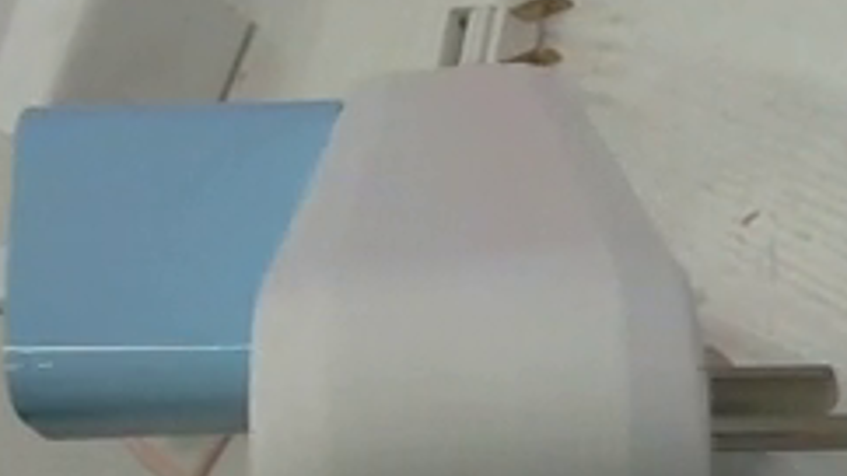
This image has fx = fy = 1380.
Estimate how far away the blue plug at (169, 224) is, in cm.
17.6
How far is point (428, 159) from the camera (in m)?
0.12
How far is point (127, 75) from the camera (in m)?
0.35
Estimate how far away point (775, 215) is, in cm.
27.8
